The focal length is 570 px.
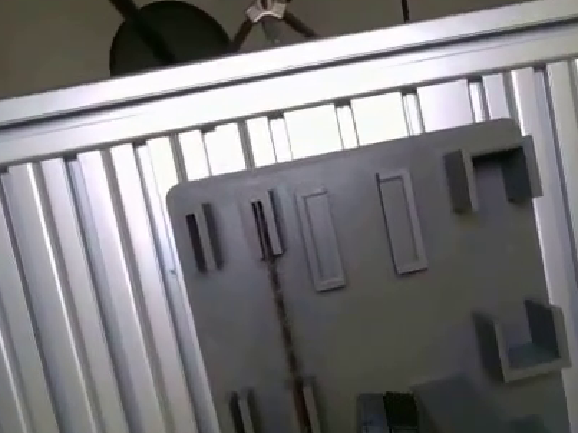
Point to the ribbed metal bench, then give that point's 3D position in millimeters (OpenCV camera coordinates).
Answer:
(50, 340), at (-139, 73, 340)

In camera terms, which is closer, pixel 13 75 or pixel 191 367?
pixel 191 367

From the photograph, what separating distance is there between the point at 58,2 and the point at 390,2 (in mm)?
634

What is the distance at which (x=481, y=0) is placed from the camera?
1128 millimetres

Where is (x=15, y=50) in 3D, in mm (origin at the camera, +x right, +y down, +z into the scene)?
(-514, -310, 1135)

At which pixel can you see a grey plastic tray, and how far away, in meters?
(352,326), 0.326 meters

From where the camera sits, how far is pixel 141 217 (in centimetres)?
33.7

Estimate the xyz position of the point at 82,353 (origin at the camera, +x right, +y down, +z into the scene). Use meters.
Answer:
(-0.121, 0.081, 0.338)

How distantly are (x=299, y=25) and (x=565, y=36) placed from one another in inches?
22.43

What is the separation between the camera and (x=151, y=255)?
13.27 inches

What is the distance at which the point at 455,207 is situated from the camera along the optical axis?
12.64 inches

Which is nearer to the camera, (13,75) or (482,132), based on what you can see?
(482,132)

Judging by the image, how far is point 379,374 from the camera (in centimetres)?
32.6

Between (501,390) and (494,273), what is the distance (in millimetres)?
72

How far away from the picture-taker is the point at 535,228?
32.6 centimetres

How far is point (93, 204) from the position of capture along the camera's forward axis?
338 mm

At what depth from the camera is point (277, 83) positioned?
33.5 cm

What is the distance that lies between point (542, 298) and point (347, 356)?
0.399 ft

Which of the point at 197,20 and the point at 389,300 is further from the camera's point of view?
the point at 197,20
